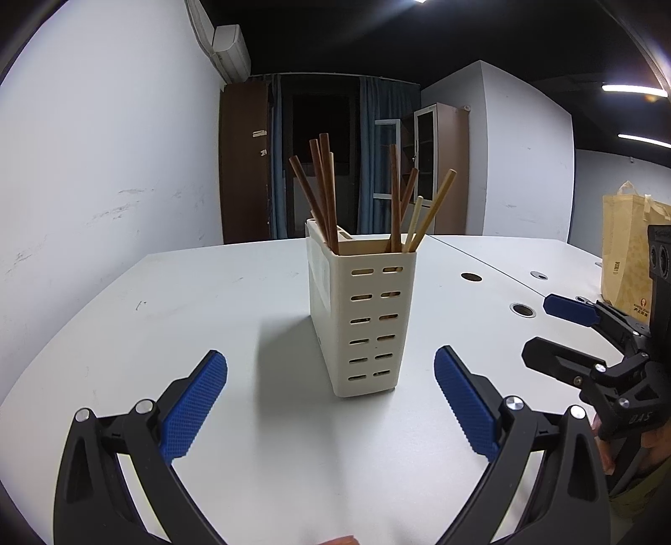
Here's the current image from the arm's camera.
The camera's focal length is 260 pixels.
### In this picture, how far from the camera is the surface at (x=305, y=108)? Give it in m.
roughly 2.73m

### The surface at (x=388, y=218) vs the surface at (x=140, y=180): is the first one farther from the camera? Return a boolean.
true

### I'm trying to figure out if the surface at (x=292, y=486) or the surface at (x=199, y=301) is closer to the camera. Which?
the surface at (x=292, y=486)

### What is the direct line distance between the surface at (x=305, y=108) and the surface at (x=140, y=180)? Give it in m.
roughly 2.66m

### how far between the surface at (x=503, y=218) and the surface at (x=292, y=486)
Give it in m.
roughly 2.56m

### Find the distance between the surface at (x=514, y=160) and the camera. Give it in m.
roughly 1.79m

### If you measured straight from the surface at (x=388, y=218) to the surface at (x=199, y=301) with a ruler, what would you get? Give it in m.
roughly 2.89m

